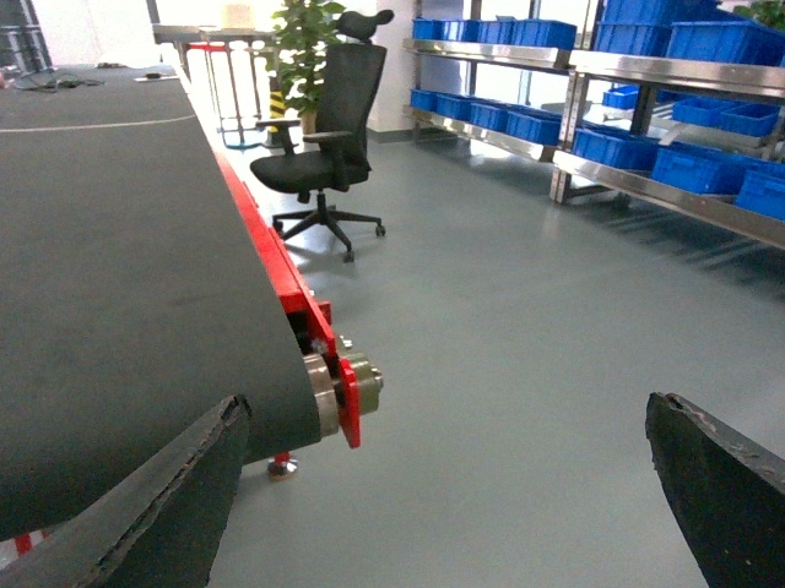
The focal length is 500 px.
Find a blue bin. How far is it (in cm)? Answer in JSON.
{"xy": [617, 37], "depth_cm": 258.8}
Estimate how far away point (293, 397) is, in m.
0.457
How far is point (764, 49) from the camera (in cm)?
210.1
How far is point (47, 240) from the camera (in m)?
0.720
